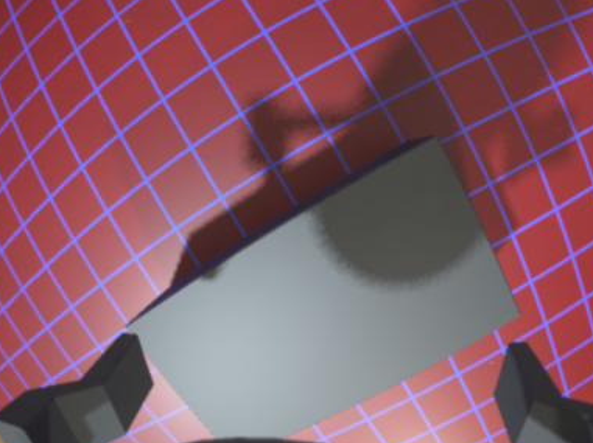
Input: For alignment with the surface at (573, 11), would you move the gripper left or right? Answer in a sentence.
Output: It's right for the surface at (573, 11).
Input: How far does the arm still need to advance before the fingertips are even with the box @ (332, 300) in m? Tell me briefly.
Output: Still 0.046 metres.
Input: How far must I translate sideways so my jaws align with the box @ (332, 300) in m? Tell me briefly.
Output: Roughly 0.002 metres to the right for the box @ (332, 300).
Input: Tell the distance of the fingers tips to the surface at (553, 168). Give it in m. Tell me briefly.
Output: roughly 0.171 metres
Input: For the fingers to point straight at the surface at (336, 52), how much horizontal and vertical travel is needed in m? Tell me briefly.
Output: Roughly 0.001 metres to the right and 0.093 metres up.
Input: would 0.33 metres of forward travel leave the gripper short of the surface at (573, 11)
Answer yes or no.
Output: No.
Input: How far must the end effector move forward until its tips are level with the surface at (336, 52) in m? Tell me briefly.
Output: 0.119 metres in the pointing direction.
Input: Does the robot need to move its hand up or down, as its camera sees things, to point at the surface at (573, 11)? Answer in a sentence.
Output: It has to go up to point at the surface at (573, 11).
